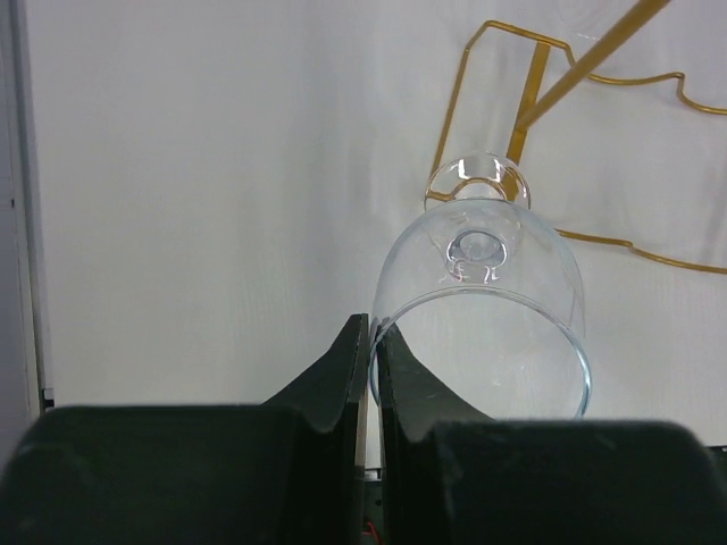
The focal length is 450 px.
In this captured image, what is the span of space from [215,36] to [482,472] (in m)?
0.47

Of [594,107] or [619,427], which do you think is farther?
[594,107]

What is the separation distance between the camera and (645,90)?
41.0 cm

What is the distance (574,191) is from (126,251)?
42.1cm

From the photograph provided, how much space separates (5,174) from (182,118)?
0.18 m

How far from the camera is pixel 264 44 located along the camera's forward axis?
0.41m

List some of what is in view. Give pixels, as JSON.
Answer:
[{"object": "wine glass", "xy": [489, 307]}]

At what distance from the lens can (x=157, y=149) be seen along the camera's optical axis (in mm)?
409

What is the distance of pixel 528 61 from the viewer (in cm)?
40.9

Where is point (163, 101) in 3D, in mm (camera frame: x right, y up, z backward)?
(-191, 159, -408)

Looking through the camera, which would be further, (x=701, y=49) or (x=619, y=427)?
(x=701, y=49)

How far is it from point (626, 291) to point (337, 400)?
414 mm

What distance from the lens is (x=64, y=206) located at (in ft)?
1.35

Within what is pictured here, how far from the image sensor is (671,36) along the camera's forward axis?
0.41 m

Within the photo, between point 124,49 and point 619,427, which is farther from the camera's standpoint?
point 124,49

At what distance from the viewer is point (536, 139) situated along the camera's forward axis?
41.0 centimetres

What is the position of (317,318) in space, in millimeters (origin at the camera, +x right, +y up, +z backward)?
(-48, -42, -412)

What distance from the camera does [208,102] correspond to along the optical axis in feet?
1.34
